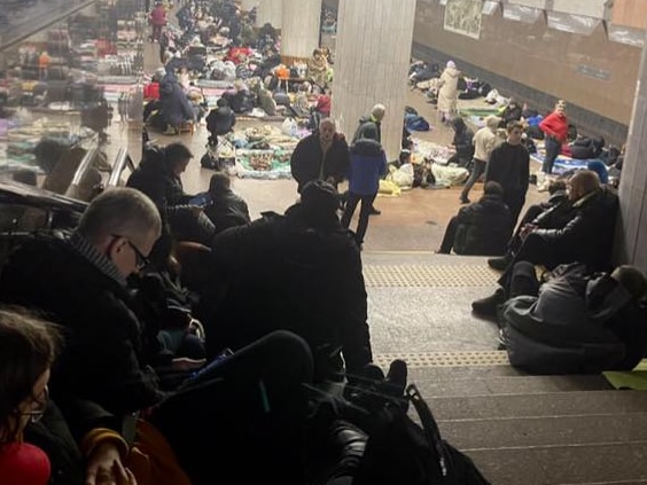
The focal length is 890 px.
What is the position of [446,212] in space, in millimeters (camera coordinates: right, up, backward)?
(1649, 399, -11863)

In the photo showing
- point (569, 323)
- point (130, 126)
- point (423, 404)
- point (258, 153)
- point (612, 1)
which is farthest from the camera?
point (612, 1)

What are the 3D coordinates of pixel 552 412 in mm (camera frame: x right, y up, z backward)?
(1150, -853, -4458)

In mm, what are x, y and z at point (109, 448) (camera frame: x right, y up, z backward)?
(-540, -521, -2242)

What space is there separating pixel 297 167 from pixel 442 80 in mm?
12350

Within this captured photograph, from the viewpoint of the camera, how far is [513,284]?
20.5 ft

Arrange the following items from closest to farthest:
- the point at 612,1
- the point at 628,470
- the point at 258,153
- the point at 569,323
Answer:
the point at 628,470 < the point at 569,323 < the point at 258,153 < the point at 612,1

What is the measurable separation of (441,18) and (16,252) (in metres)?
29.5

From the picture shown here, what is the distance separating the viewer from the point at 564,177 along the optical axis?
12.3 meters

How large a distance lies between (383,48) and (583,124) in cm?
743

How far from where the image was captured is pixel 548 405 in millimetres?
4520

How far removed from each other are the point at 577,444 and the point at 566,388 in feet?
3.62

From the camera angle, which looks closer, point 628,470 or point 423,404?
point 423,404

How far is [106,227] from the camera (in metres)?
2.69

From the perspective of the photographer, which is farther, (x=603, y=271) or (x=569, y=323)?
(x=603, y=271)

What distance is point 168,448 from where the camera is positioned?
262 cm

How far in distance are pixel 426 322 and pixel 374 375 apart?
283 cm

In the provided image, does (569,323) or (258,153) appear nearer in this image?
(569,323)

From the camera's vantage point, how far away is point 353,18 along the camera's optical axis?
1397 centimetres

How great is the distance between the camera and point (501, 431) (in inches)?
159

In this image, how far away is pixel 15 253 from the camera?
8.29ft

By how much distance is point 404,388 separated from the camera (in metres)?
3.09

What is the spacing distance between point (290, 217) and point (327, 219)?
16 centimetres
